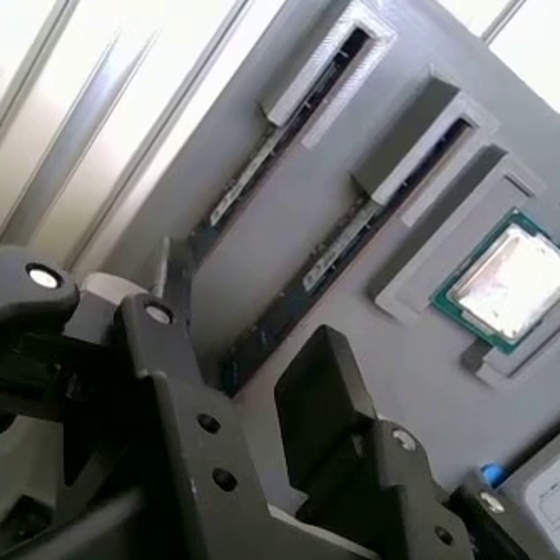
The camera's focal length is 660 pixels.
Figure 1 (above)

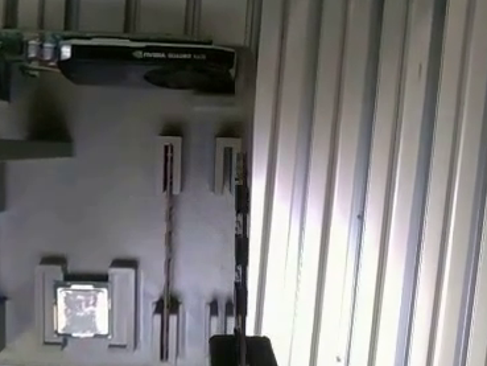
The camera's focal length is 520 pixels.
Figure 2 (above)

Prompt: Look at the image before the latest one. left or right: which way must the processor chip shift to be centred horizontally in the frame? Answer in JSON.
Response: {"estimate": "left"}

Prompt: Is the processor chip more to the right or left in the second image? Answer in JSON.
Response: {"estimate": "left"}

